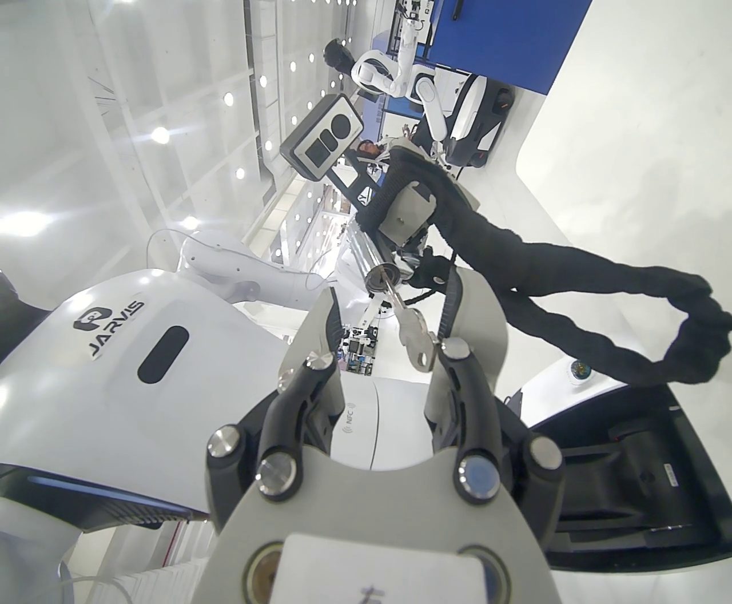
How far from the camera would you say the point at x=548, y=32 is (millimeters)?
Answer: 831 mm
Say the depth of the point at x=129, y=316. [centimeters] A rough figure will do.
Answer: 29 cm
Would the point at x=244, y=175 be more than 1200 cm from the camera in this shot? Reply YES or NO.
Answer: NO
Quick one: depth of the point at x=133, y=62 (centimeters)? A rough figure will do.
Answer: 259 cm
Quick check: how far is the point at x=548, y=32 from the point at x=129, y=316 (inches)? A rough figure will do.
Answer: 52 in
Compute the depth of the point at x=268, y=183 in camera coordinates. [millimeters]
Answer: 5435 mm
